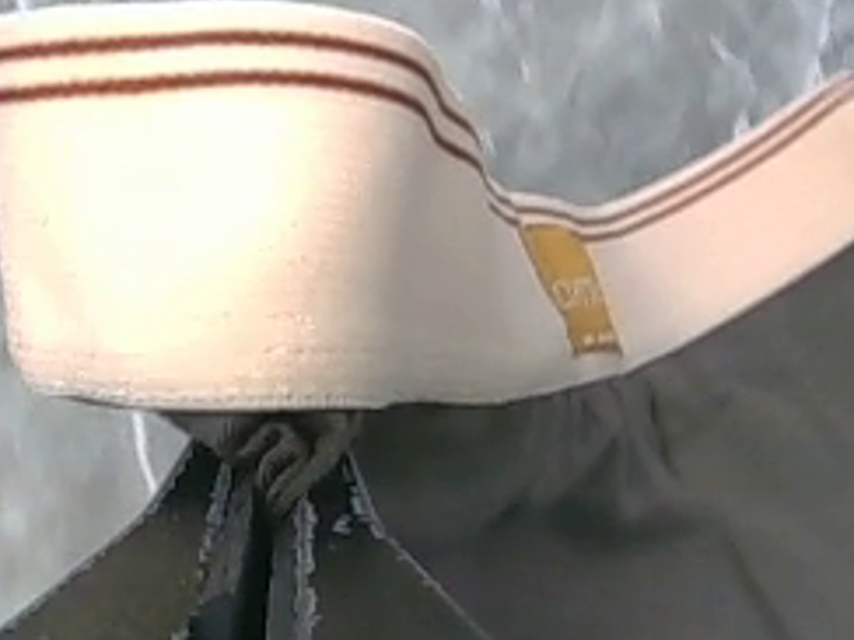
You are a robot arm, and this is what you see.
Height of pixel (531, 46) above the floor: 0.0 inches
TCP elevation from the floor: 5.9 inches
